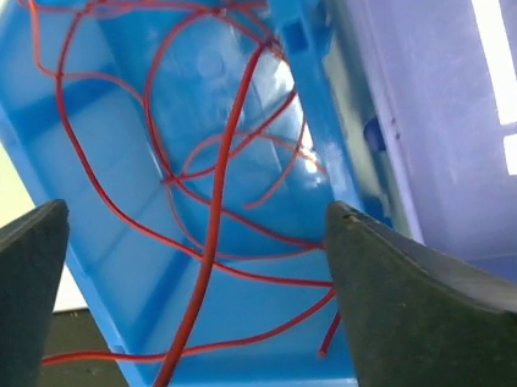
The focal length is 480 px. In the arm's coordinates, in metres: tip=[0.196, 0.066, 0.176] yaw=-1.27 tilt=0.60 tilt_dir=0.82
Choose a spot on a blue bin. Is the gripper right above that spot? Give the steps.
Blue bin: pixel (135, 281)
Going straight down, the gripper lands at: (281, 88)
Error right in the picture ≈ -0.068 m
Error up in the picture ≈ -0.104 m
Picture right, in the arm's axes = (cos(yaw), sin(yaw)) = (cos(-1.27), sin(-1.27)) = (0.296, -0.955)
Picture up, in the arm's axes = (-sin(yaw), cos(yaw)) = (0.955, 0.296)
Move = error right × picture right + error up × picture up = -0.068 × (0.296, -0.955) + (-0.104) × (0.955, 0.296) = (-0.119, 0.034) m
Target = tip + move = (0.196, 0.066) + (-0.119, 0.034) = (0.077, 0.100) m
Length of the move = √((-0.119)² + 0.034²) = 0.124 m
Lined up (within 0.02 m)? 0.124 ≥ 0.02, so no
